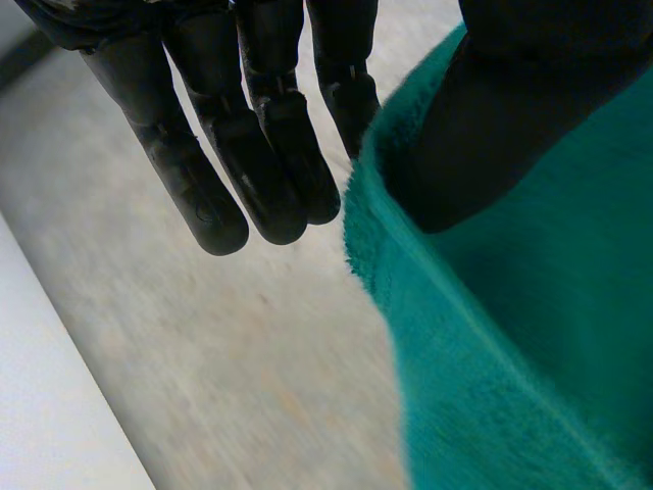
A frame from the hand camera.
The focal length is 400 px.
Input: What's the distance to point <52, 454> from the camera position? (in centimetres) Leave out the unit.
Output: 53.0
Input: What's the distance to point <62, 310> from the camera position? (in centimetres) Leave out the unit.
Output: 72.1
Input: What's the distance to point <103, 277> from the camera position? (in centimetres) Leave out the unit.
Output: 72.2
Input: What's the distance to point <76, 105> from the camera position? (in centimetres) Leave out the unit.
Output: 87.9
